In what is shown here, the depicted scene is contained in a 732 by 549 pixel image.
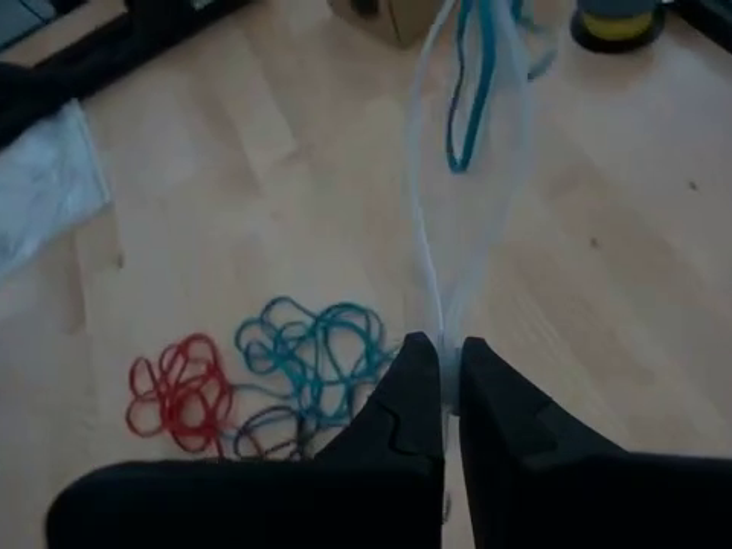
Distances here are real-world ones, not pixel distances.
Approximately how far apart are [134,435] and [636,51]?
0.453m

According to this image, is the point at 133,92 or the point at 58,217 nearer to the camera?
the point at 58,217

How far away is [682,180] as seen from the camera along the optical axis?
302 mm

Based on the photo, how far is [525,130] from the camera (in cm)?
35.6

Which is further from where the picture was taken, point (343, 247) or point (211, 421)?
point (343, 247)

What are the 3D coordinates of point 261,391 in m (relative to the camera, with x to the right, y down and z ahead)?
(-0.068, 0.077, 0.329)

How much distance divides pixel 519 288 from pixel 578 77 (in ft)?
0.587

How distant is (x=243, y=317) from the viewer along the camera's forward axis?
0.358m

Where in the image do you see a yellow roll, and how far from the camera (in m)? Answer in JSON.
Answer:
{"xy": [616, 28], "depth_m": 0.347}

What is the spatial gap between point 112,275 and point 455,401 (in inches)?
15.74

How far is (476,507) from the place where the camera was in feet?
0.252

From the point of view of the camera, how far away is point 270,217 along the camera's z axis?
39.2 cm

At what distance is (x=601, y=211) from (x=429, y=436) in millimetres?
292

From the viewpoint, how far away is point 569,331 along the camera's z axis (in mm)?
284

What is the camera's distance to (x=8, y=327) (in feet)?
1.403

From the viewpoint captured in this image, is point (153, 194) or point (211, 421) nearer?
point (211, 421)

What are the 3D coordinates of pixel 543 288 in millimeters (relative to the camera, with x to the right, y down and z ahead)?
(110, 9, 300)

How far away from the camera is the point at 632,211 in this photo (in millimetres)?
304
